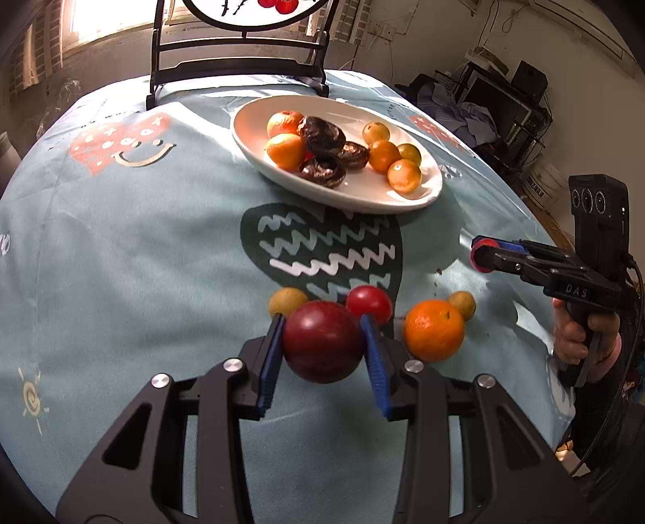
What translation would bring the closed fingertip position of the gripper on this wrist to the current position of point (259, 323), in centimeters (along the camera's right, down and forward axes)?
(-3.9, 0.7, 1.7)

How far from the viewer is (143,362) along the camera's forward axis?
109 millimetres

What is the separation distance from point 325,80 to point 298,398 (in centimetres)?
54.6

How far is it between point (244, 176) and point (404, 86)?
4.357ft

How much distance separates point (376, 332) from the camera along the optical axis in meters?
0.101

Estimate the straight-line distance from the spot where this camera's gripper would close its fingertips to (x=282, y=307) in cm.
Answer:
2.4

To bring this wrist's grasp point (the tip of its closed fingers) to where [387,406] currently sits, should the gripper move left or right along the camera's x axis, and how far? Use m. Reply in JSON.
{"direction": "right", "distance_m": 0.020}

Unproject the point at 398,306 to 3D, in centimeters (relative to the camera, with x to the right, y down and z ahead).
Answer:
(5.8, 3.9, 18.1)

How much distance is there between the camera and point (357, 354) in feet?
0.324

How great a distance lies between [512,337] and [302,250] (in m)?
0.224

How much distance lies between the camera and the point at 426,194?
10.10 inches

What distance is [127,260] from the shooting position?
0.460 feet

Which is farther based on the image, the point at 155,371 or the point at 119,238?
the point at 119,238

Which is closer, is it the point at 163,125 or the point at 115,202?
the point at 115,202

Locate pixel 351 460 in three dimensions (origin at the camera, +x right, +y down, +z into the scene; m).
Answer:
(0.017, 0.119, 0.107)

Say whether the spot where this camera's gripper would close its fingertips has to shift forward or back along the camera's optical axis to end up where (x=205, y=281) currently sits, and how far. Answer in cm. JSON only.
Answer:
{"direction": "forward", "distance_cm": 2.2}

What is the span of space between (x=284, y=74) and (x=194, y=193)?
404mm

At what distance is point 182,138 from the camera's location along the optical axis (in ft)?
0.785

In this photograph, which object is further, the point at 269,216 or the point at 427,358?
the point at 269,216

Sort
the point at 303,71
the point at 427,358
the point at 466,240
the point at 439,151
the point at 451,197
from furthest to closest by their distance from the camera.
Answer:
the point at 303,71
the point at 439,151
the point at 451,197
the point at 466,240
the point at 427,358

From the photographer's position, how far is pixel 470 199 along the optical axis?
12.07 inches

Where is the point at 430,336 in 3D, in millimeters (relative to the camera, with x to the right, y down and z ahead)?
(67, 50, 139)

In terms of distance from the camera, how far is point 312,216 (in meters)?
0.213

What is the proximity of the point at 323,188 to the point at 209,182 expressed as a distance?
0.110 metres

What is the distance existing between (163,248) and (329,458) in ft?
0.583

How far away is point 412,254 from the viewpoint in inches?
8.64

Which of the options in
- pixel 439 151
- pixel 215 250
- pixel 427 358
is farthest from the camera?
pixel 439 151
